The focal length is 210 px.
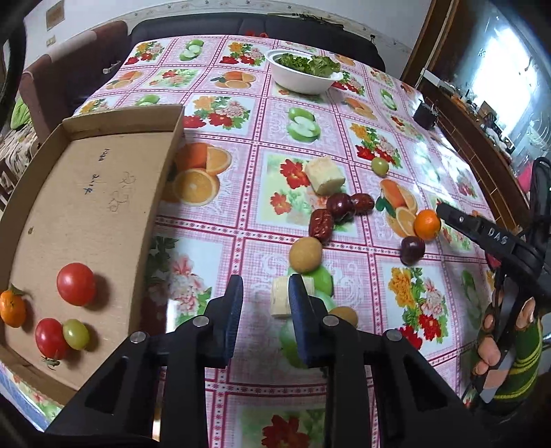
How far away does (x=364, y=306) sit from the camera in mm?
156

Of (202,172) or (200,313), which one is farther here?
(202,172)

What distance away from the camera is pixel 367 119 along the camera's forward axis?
321 millimetres

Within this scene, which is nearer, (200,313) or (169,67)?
(200,313)

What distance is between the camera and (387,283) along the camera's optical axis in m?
0.170

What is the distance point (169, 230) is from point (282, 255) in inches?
3.82

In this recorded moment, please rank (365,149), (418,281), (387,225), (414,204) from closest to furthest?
(418,281), (387,225), (414,204), (365,149)

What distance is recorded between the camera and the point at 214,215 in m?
0.180

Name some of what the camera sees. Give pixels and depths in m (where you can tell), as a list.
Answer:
- green fruit (380, 166): 0.236 m
- cardboard tray (103, 193): 0.165 m
- small mandarin (12, 308)
- tan round fruit (305, 254): 0.152 m
- pale cake-like block (325, 176): 0.192 m
- dark plum (412, 250): 0.173 m

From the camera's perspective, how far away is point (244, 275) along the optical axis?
0.158 meters

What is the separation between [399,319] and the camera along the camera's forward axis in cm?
15.1

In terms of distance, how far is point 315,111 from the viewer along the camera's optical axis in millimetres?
297

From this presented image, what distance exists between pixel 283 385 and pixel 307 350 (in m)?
0.086

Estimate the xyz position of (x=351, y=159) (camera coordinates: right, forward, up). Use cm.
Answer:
(11.3, 25.3, 8.7)

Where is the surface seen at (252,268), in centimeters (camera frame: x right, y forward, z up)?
(-1.0, 16.2, -3.3)

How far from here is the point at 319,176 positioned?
19.5 centimetres

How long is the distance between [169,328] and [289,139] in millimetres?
240

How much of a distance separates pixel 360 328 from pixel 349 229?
9.4 cm
